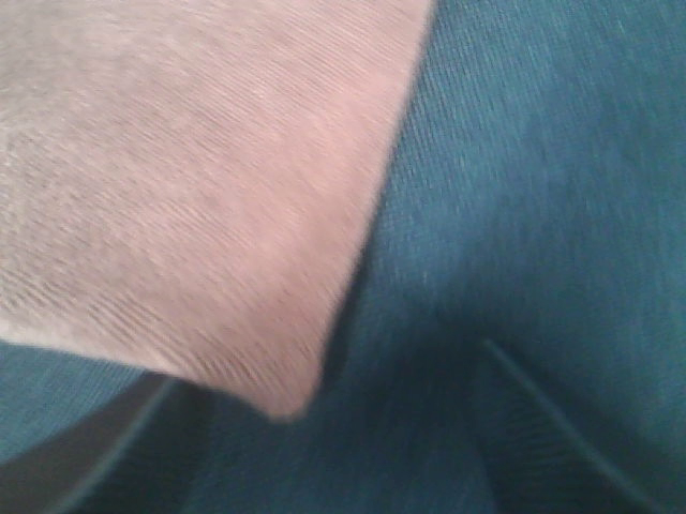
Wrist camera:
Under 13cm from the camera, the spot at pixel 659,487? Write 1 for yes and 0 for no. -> 1
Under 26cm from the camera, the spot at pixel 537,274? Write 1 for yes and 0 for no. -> 1
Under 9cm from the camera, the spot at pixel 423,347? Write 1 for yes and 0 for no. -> 0
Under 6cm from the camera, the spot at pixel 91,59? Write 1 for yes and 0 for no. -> 0
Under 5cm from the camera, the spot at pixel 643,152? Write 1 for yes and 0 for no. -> 0
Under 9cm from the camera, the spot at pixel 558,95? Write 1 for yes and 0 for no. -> 0
